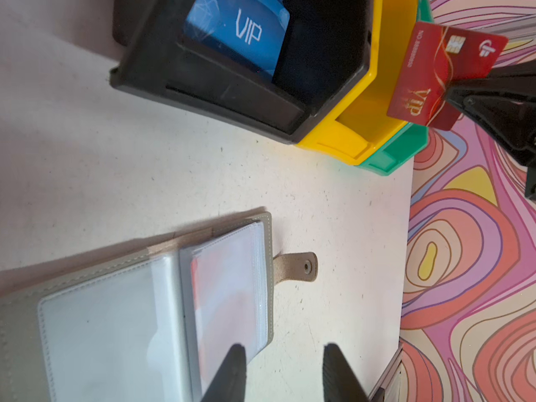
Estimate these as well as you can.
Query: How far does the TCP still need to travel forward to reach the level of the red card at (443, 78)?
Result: Measured along the approach axis, the fingertips are short of the red card at (443, 78) by 15.3 centimetres.
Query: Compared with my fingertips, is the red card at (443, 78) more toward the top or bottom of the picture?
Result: The red card at (443, 78) is nearer the top of the picture than the fingertips.
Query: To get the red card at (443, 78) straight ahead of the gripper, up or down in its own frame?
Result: In the gripper frame, pointing straight at the red card at (443, 78) requires the gripper to move up.
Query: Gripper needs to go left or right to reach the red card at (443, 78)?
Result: The lateral correction needed for the red card at (443, 78) is to the right.
